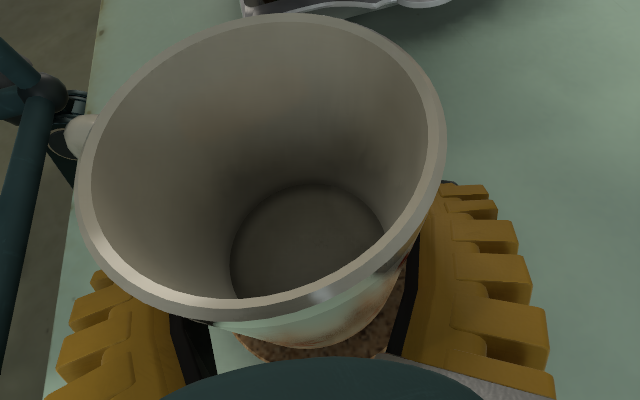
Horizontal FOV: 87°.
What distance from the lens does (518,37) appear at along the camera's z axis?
0.218m

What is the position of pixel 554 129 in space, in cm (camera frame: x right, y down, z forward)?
(12.6, -3.8, 18.3)

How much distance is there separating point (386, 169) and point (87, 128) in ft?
0.288

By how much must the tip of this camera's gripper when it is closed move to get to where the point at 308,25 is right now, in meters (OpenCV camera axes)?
(0.003, -0.064, -0.029)

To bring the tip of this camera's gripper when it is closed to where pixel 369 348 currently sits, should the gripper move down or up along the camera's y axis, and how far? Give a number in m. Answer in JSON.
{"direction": "down", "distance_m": 0.042}

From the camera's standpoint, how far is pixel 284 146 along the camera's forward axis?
5.20 inches

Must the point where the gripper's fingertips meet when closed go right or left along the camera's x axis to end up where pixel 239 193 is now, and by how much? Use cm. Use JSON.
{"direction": "left", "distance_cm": 2.7}

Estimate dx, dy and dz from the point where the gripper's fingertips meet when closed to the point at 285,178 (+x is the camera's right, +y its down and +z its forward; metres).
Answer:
(-0.009, -0.028, 0.033)

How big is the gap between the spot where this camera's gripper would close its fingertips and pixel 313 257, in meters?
0.023

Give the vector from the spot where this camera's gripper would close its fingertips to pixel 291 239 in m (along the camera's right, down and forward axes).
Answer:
(-0.006, -0.002, 0.027)

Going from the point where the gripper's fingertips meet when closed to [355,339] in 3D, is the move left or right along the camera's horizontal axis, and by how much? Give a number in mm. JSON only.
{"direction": "right", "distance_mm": 21}

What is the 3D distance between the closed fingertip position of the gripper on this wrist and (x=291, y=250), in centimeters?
2.5

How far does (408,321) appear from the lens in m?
0.069

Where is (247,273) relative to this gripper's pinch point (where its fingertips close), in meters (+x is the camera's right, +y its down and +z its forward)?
(-0.023, 0.011, 0.022)

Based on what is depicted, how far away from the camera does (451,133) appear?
0.190m

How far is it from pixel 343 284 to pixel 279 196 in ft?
0.342

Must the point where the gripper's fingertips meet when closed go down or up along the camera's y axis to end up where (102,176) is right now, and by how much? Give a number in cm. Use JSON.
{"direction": "up", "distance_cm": 2.4}

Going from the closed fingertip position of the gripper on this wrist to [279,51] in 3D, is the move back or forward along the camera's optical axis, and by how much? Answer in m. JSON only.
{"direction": "back", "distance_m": 0.021}

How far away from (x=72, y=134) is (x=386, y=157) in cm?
9.1

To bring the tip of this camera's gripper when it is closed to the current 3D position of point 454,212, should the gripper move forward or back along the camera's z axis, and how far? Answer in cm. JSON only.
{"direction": "back", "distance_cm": 2.3}
